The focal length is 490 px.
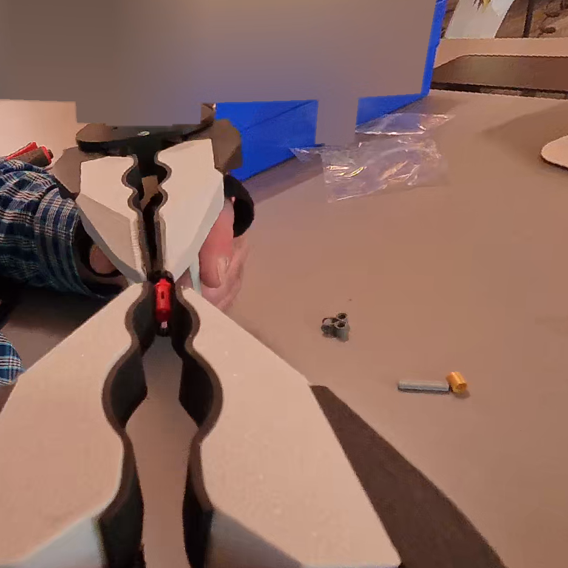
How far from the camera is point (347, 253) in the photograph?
394mm

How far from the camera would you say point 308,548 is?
2.55 inches

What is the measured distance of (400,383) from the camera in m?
0.273

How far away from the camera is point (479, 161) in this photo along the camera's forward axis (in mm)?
486

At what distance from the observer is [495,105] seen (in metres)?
0.585

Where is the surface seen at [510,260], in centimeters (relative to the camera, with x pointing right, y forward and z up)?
(13.6, 36.1, 1.2)

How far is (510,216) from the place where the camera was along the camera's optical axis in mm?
405

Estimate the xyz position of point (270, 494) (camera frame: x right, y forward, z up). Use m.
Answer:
(-0.002, 0.072, -0.032)

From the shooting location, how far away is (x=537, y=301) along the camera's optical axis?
1.063ft

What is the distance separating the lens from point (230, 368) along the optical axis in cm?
9.8

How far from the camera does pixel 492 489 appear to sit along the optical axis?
225 millimetres

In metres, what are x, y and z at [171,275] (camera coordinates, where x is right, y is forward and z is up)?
(-0.037, 0.154, 0.003)
